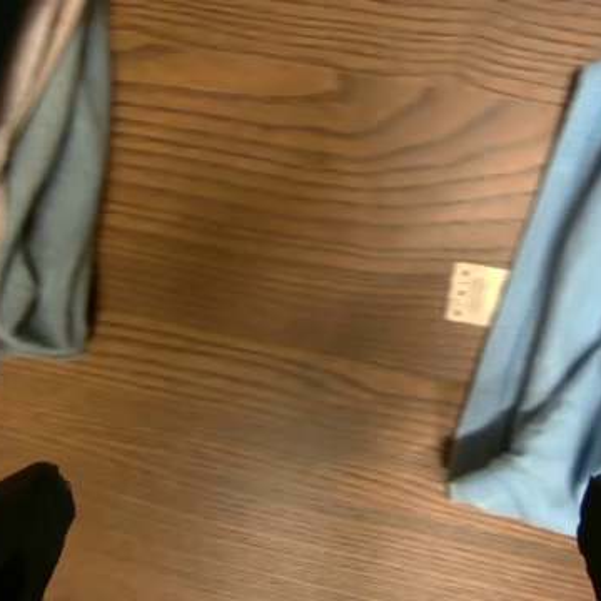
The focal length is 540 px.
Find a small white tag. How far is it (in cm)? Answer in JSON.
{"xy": [478, 281], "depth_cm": 23.6}
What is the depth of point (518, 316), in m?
0.235
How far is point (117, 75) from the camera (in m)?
0.238
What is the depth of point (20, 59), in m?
0.189
